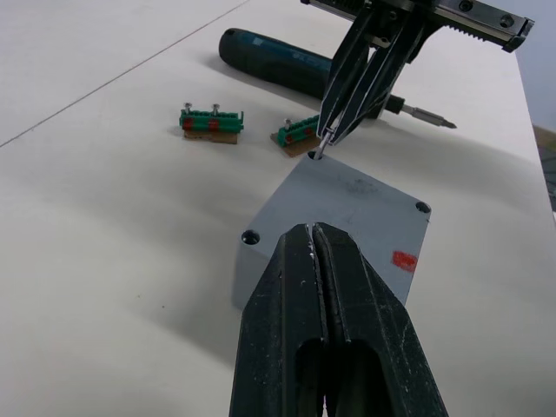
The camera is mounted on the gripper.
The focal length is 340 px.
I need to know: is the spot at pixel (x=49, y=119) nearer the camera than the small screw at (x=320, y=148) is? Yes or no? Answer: no
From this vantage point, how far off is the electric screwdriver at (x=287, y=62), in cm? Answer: 31.3 cm
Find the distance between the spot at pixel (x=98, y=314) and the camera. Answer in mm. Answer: 162 mm
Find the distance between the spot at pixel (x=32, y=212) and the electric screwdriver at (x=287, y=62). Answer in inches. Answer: 9.2 in
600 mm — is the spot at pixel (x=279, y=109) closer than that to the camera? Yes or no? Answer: yes
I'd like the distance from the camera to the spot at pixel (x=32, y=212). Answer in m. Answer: 0.193 m
